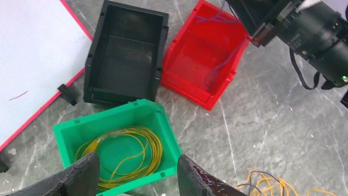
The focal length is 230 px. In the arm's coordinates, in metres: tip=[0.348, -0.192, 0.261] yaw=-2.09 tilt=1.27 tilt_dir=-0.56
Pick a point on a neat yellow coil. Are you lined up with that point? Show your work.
Neat yellow coil: at (151, 145)
Going straight down, the gripper lands at: (125, 191)
Error right in the image ≈ 0.044 m
Error up in the image ≈ 0.085 m
Image right, in the arm's axes = (cos(yaw), sin(yaw)) = (cos(-2.09), sin(-2.09)) = (-0.496, -0.868)
Image up, in the arm's axes = (-sin(yaw), cos(yaw)) = (0.868, -0.496)
Move = error right × image right + error up × image up = 0.044 × (-0.496, -0.868) + 0.085 × (0.868, -0.496) = (0.052, -0.080) m
Goal = tip + move = (0.348, -0.192) + (0.052, -0.080) = (0.400, -0.272) m
Length of the move = √(0.052² + (-0.080)²) = 0.095 m
Lined up (within 0.02 m)? 0.095 ≥ 0.02, so no
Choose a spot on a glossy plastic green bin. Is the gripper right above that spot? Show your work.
Glossy plastic green bin: at (76, 131)
Going straight down, the gripper lands at: (125, 191)
Error right in the image ≈ -0.076 m
Error up in the image ≈ 0.087 m
Image right, in the arm's axes = (cos(yaw), sin(yaw)) = (cos(-2.09), sin(-2.09)) = (-0.496, -0.868)
Image up, in the arm's axes = (-sin(yaw), cos(yaw)) = (0.868, -0.496)
Move = error right × image right + error up × image up = -0.076 × (-0.496, -0.868) + 0.087 × (0.868, -0.496) = (0.113, 0.023) m
Goal = tip + move = (0.348, -0.192) + (0.113, 0.023) = (0.461, -0.169) m
Length of the move = √(0.113² + 0.023²) = 0.115 m
Lined up (within 0.02 m)? 0.115 ≥ 0.02, so no
